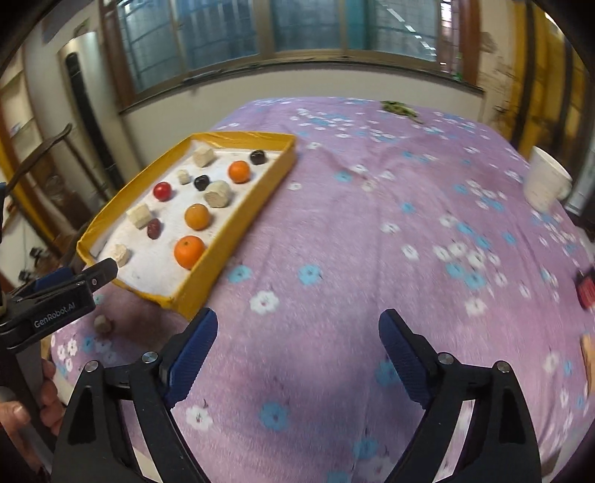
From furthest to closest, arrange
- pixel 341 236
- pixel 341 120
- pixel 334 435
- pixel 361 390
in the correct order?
1. pixel 341 120
2. pixel 341 236
3. pixel 361 390
4. pixel 334 435

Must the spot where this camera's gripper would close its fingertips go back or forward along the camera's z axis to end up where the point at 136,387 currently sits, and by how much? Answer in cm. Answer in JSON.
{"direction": "back", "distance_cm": 7.9}

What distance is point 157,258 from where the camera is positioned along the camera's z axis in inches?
9.32

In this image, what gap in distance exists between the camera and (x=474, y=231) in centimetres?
22.8

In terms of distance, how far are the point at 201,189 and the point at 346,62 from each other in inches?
48.30

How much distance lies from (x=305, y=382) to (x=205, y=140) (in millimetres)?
438

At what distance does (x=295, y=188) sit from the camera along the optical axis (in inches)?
12.05

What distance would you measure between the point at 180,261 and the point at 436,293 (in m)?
0.253

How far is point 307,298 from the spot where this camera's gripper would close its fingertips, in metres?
0.068

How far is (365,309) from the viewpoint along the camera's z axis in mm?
184

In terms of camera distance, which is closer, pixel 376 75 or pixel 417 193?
pixel 417 193

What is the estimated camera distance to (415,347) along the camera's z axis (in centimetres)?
7.4

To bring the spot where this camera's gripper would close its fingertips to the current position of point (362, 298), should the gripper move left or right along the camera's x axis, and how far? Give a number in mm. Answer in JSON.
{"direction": "right", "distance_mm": 57}

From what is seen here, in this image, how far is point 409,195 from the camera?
277 mm

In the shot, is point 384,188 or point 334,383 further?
point 384,188

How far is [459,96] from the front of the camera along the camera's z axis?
89.0 cm

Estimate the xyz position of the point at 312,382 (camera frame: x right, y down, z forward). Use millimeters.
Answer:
(12, 100, 147)

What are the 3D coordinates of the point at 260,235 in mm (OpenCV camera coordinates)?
(-39, -14, 251)

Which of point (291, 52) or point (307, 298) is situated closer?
point (307, 298)

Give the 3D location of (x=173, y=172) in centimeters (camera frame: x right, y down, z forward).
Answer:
(-22.8, -14.1, 36.8)

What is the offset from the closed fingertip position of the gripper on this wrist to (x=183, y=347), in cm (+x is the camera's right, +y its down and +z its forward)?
(-4.5, 0.2, -5.4)

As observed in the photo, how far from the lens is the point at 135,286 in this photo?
0.692 feet

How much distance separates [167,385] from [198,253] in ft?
0.552

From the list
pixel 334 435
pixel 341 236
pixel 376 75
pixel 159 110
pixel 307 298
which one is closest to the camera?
pixel 334 435

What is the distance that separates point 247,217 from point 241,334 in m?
0.125

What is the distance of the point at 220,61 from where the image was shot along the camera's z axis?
3.851 ft

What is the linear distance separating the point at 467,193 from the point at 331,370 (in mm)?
326
